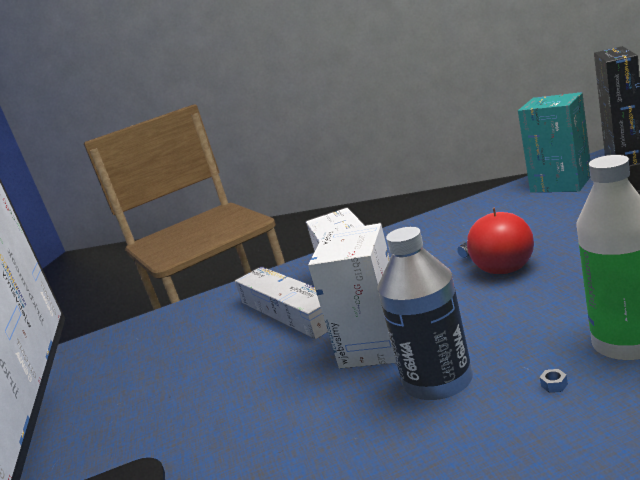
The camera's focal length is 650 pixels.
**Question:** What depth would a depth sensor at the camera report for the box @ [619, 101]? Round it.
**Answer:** 0.90 metres

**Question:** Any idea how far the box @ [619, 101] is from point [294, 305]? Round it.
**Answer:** 0.54 metres

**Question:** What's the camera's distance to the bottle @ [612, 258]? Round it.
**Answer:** 0.54 metres

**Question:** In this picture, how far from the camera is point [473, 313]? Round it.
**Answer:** 0.71 metres

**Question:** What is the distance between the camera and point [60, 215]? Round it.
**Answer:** 4.06 metres

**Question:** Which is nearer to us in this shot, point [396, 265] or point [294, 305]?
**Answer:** Point [396, 265]

